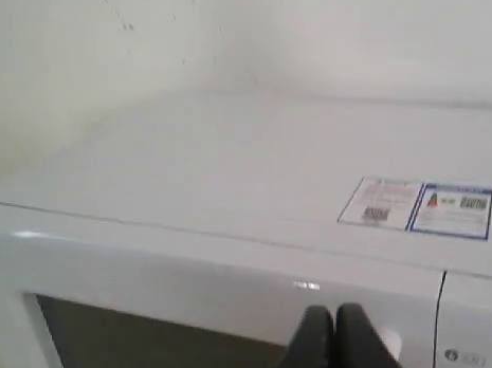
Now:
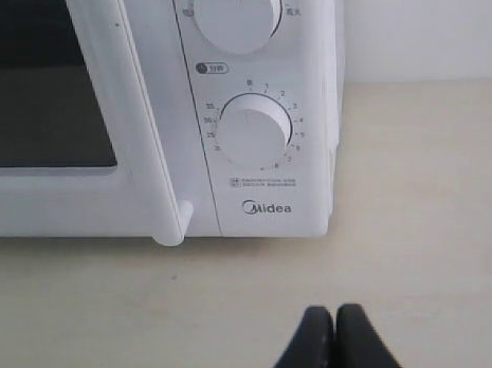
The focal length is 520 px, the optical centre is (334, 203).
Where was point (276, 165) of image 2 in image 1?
out of view
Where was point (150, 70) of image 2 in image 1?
out of view
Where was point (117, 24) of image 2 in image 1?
out of view
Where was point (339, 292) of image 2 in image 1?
out of view
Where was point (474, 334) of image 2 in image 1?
out of view
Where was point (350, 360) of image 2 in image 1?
on the gripper
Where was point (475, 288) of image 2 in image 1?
out of view
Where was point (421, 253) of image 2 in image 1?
out of view
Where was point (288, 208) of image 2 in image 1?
out of view
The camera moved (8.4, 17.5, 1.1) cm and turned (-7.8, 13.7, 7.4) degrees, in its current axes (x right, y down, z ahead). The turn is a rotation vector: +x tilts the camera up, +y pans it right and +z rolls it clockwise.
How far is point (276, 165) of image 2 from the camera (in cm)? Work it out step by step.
In image 1: out of view, so can't triangulate
Depth ≈ 35.2 cm
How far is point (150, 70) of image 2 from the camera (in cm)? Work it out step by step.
In image 1: out of view, so can't triangulate
Depth ≈ 31.8 cm
